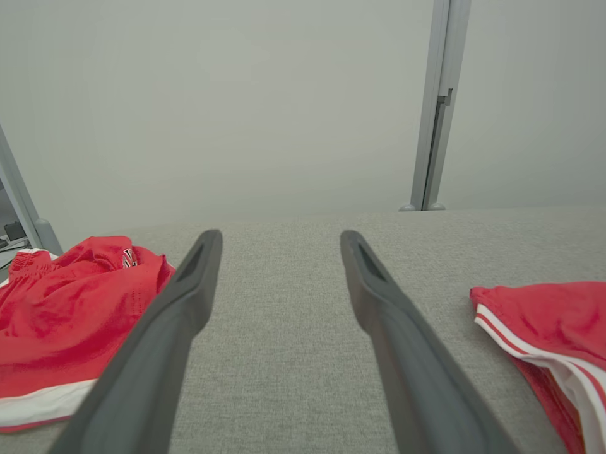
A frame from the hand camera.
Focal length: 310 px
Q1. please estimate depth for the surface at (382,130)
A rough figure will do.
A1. 0.67 m.

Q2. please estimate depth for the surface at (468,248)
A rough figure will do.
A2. 0.35 m.

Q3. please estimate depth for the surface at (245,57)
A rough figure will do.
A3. 0.61 m.

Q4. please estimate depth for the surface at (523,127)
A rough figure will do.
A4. 0.67 m.

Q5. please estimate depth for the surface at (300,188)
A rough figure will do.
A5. 0.74 m.

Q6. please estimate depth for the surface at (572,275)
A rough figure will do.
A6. 0.30 m.

